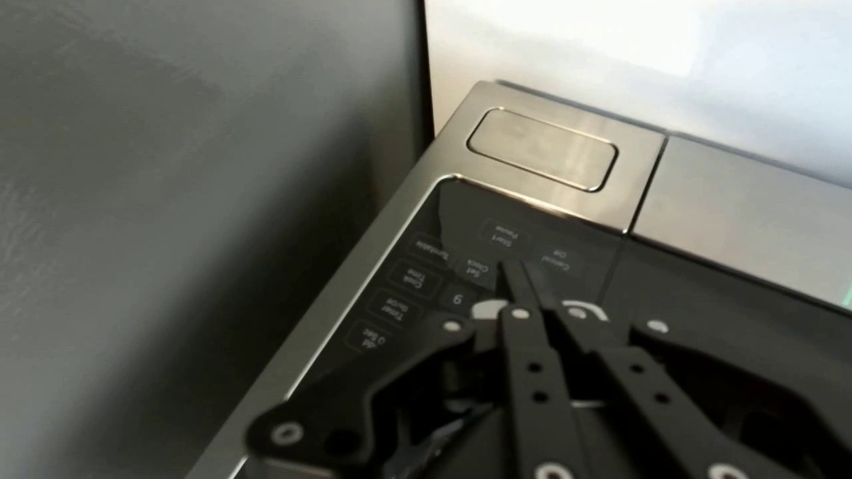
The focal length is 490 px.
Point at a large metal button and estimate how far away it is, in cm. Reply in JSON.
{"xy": [543, 148], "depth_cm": 22.4}
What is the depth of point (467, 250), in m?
0.200
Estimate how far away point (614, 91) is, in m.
0.236
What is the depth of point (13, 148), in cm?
13.9
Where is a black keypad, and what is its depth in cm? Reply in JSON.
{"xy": [460, 220], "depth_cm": 20.7}
